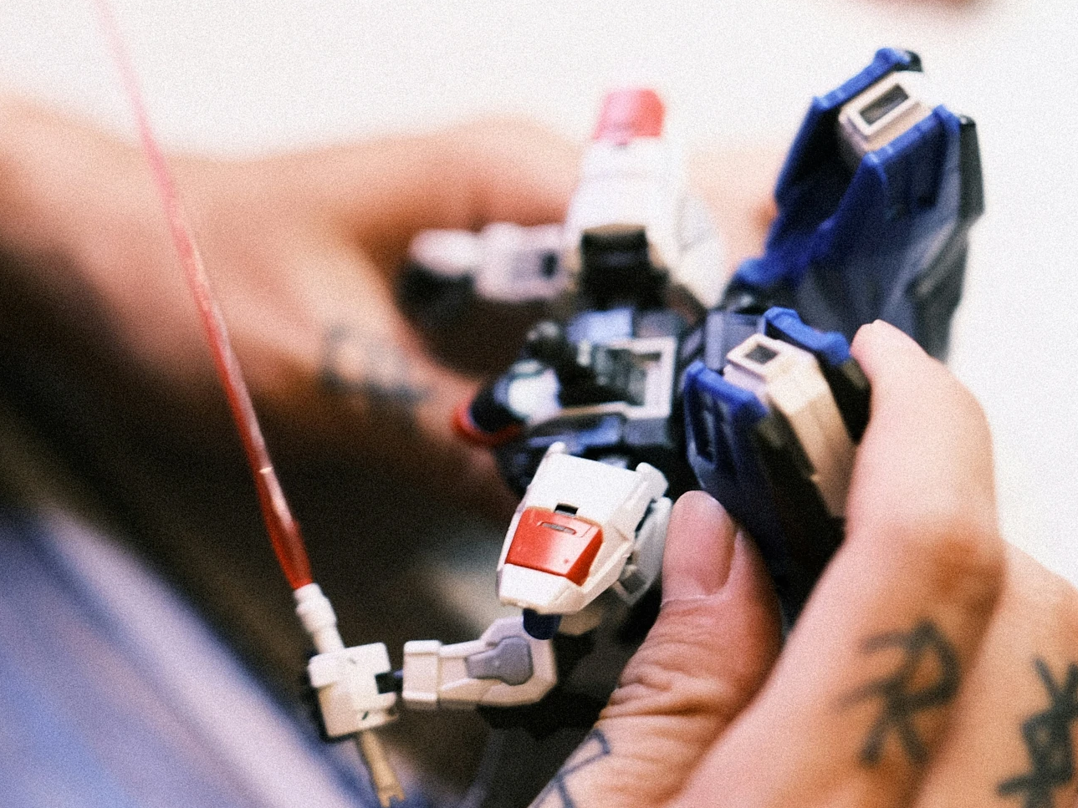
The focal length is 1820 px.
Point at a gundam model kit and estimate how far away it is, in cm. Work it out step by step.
Pixel: (645, 395)
Opposite edges: (317, 715), (940, 106)
Size in the image = √((940 − 317)² + (715 − 106)²) = 871 px
Real size ≈ 11.1 cm
Depth = focal length × real size ÷ size in the image = 1820 × 11.1 ÷ 871 = 23.2 cm
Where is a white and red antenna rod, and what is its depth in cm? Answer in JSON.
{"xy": [238, 393], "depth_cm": 28.7}
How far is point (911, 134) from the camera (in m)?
0.220
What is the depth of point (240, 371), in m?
0.289
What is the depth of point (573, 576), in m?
0.213
